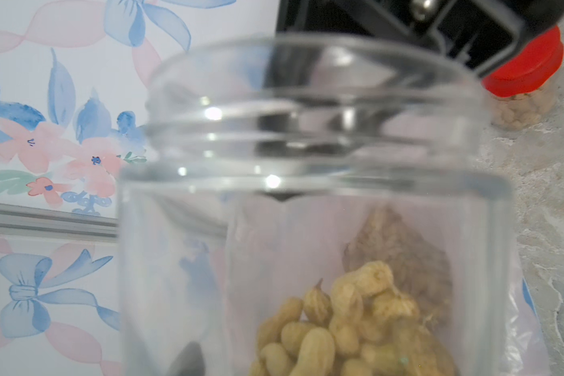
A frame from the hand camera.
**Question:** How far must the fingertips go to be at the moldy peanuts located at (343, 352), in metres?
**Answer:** 0.017m

